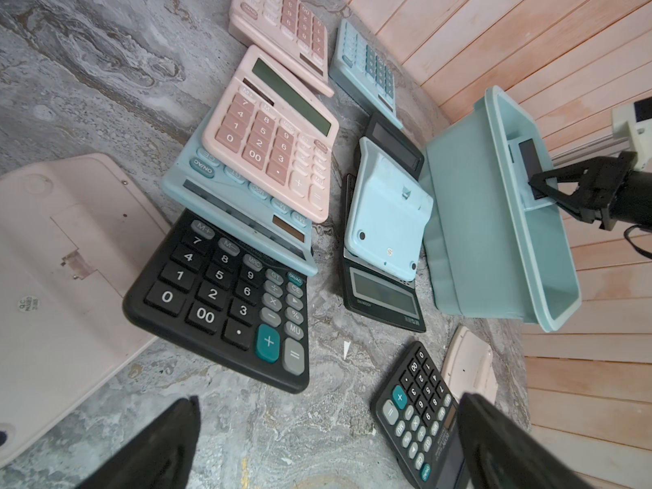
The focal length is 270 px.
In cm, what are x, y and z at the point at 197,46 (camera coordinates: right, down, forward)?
(-12.2, -17.5, 26.3)

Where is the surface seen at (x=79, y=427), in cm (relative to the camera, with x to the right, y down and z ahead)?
(-15.0, 10.4, 16.5)

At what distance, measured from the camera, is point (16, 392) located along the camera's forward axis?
144mm

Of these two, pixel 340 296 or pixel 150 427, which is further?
pixel 340 296

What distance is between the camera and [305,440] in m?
0.247

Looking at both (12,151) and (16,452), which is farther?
(12,151)

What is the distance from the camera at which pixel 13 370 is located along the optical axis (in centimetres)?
14.4

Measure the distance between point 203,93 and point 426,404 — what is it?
1.315ft

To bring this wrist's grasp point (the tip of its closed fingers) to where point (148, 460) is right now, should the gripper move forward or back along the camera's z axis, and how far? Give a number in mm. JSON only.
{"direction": "back", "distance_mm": 23}

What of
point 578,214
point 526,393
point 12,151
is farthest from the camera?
point 526,393

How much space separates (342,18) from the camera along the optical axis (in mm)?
419

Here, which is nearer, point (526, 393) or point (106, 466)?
point (106, 466)

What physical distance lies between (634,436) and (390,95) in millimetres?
717

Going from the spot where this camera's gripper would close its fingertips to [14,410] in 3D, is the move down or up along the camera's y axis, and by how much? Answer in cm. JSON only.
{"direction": "down", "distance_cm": 2.9}

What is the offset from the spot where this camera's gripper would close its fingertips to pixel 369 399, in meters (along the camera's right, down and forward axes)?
(0.048, 0.110, 0.209)

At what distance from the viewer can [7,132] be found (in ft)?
0.567

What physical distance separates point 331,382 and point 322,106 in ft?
0.912

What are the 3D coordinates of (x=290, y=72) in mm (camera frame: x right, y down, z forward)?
(-37, -168, 291)

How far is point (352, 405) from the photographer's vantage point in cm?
28.7

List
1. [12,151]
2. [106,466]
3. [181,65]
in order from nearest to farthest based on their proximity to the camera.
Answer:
[106,466] → [12,151] → [181,65]

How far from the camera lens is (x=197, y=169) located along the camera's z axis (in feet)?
0.640

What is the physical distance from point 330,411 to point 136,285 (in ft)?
0.701

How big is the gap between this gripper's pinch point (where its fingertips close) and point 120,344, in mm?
142

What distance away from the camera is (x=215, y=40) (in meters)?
0.277

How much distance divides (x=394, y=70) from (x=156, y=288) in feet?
1.668

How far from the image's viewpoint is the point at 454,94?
58.8 centimetres
